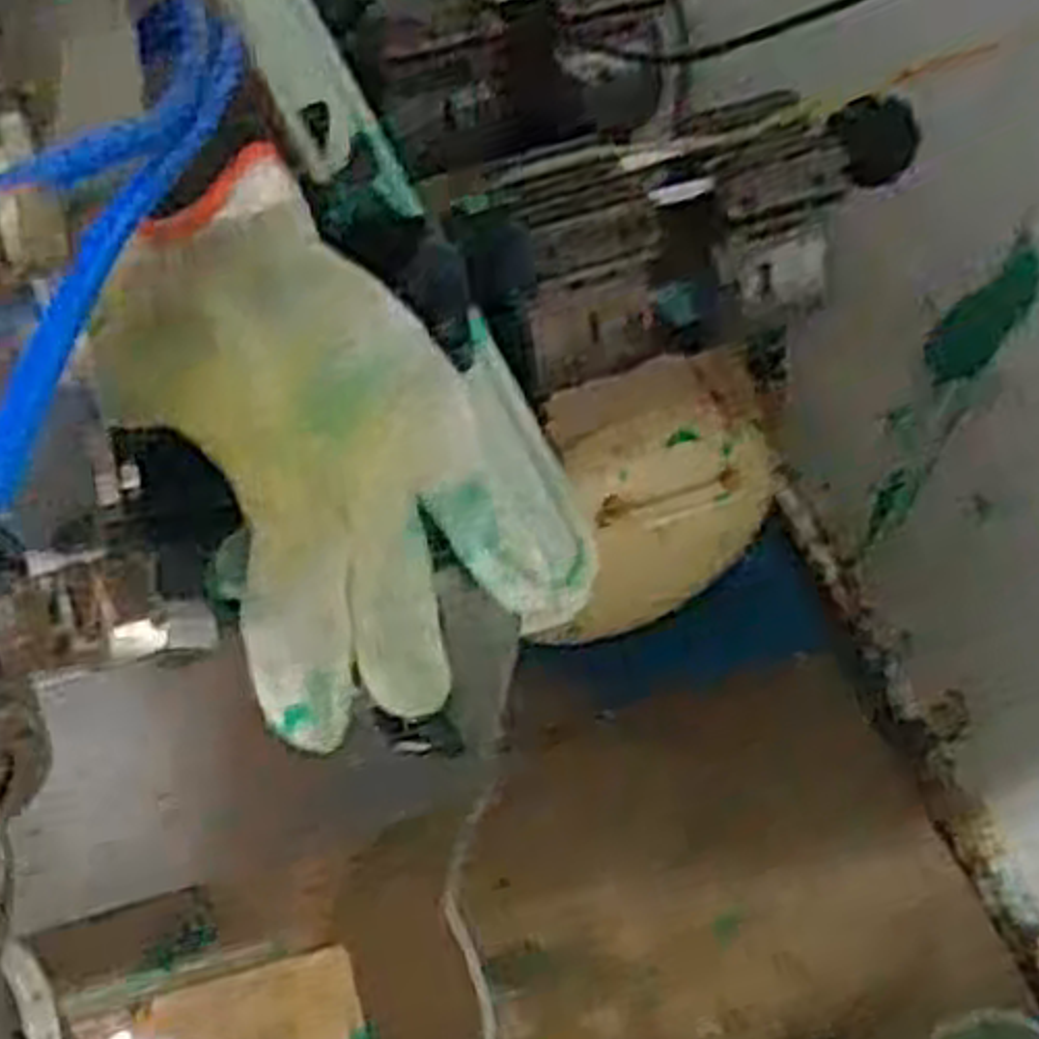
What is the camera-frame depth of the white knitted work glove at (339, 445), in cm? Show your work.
Opposite edges: (164, 216), (442, 749)
Actual size parallel to the image plane ≈ 16.4 cm
Apparent size = √((442 − 164)² + (749 − 216)²) = 601 px
Focal length ≈ 1490 px
Depth = focal length × actual size ÷ apparent size = 1490 × 16.4 ÷ 601 = 40.7 cm
